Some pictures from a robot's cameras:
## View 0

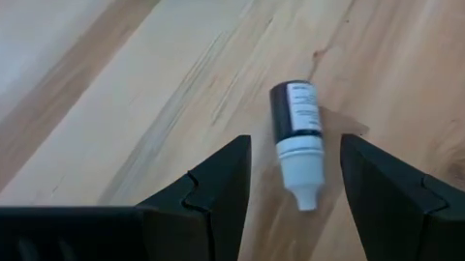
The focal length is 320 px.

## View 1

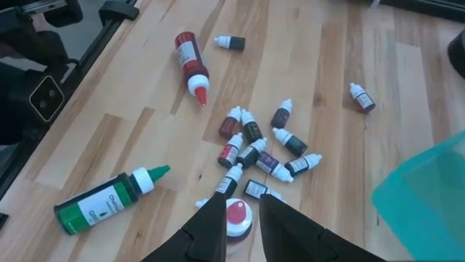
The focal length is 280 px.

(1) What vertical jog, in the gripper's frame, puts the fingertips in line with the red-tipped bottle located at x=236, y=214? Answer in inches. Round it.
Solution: down: 2
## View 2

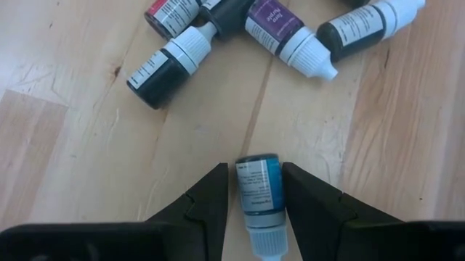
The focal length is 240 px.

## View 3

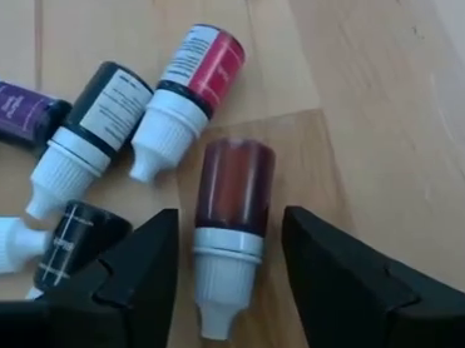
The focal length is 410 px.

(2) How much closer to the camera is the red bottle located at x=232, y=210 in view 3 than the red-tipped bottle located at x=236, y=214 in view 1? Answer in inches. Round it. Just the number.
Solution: 4
